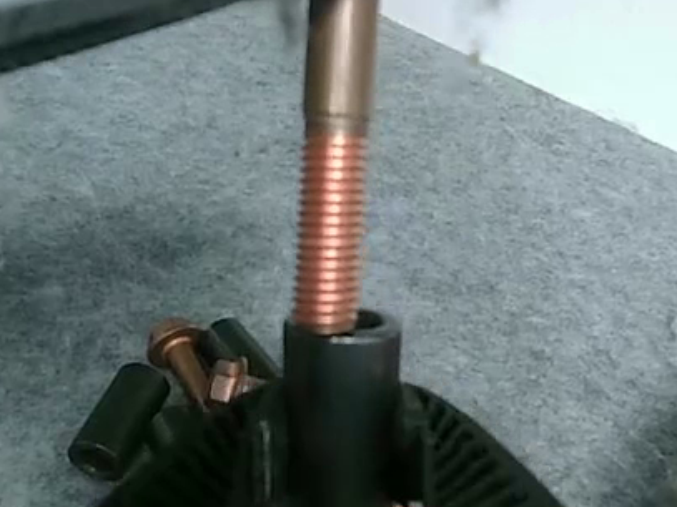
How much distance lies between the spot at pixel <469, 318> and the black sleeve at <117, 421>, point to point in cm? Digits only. 14.4
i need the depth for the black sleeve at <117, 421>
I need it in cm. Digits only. 22.8
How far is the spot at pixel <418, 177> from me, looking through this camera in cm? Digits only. 39.0
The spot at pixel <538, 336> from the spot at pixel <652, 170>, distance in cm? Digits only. 18.4
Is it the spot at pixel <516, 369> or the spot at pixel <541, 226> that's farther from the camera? spot at pixel <541, 226>
